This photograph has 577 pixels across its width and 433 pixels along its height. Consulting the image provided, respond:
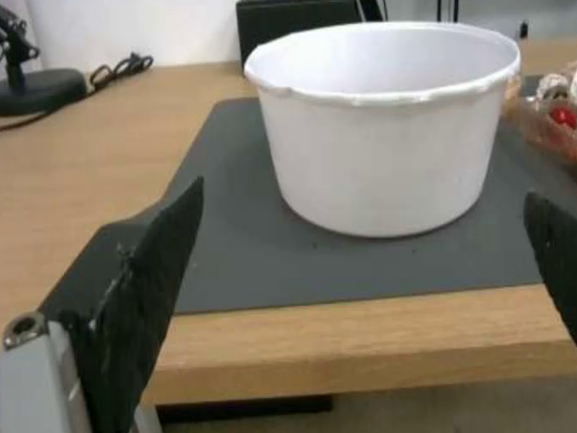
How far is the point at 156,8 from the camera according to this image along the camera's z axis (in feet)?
2.647

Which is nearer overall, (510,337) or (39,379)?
(39,379)

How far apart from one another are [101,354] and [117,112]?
0.593 meters

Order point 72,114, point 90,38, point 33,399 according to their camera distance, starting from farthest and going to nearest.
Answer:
point 90,38
point 72,114
point 33,399

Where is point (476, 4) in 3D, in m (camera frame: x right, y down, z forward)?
(1.370, -1.158, 2.884)

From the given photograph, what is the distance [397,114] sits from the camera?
25.2 centimetres

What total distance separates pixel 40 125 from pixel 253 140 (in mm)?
323

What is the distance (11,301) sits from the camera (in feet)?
1.013

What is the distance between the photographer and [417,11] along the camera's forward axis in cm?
294.7

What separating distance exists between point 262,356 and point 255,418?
3.207 ft

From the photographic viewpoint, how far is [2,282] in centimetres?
32.8

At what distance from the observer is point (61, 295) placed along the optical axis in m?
0.086

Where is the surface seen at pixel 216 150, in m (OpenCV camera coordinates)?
(-0.079, -0.055, 0.471)

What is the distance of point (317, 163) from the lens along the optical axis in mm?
285

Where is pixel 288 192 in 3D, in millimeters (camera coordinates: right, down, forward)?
(0, -14, 327)

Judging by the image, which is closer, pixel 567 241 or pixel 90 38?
pixel 567 241

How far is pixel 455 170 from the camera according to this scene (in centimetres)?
28.3

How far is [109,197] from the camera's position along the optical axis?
413 millimetres

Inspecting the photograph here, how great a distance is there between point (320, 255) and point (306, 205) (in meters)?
0.031

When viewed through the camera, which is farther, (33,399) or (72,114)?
(72,114)

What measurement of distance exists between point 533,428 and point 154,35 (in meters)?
1.110

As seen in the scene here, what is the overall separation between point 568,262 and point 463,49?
12.44 inches

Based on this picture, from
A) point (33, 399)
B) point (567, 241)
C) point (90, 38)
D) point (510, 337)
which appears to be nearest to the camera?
point (33, 399)
